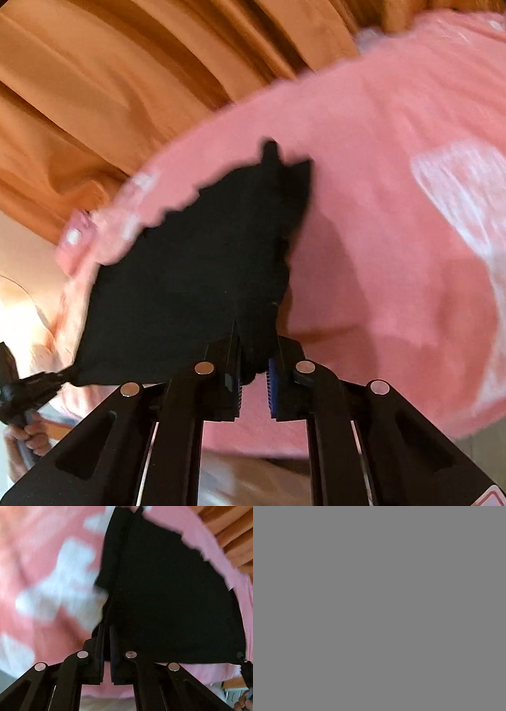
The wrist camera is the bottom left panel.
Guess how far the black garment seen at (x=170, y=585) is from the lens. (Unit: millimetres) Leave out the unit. 223
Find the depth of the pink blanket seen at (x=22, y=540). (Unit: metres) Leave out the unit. 0.111
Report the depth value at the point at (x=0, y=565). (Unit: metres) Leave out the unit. 0.094
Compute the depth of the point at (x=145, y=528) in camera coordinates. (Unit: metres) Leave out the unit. 0.223
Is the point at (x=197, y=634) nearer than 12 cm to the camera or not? no
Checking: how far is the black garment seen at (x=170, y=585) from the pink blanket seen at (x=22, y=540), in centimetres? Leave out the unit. 22.8
